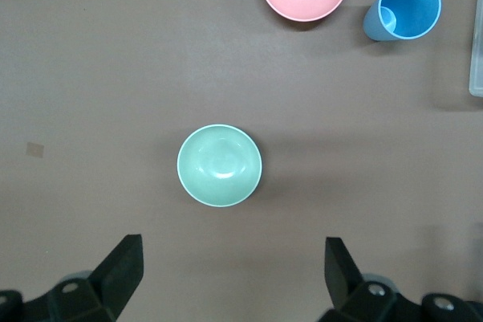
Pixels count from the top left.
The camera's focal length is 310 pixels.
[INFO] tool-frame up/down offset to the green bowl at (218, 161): Down: 1.4 inches.
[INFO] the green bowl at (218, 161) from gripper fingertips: 15.0 inches.
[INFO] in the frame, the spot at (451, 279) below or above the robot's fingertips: Below.
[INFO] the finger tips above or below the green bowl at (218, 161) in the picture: Below.
